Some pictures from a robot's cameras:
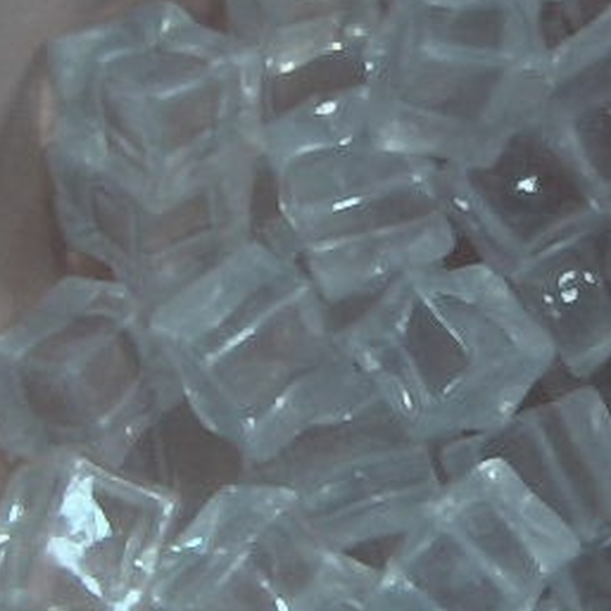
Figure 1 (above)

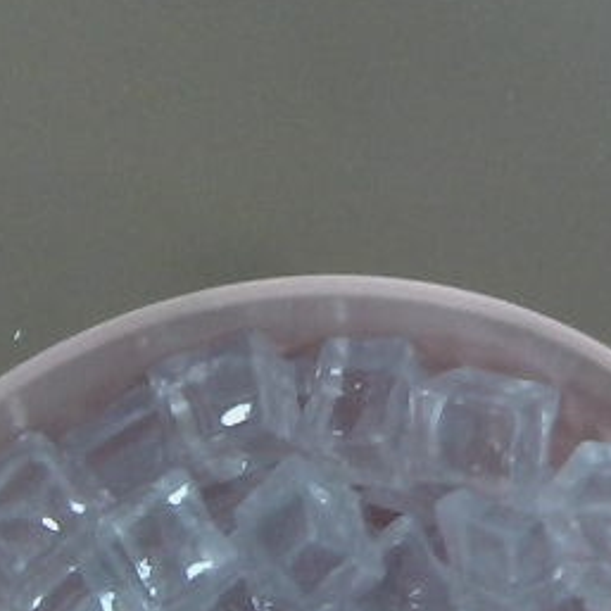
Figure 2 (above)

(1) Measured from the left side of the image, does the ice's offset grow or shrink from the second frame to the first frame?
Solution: shrink
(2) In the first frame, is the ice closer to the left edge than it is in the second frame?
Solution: yes
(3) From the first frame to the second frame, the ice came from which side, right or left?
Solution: left
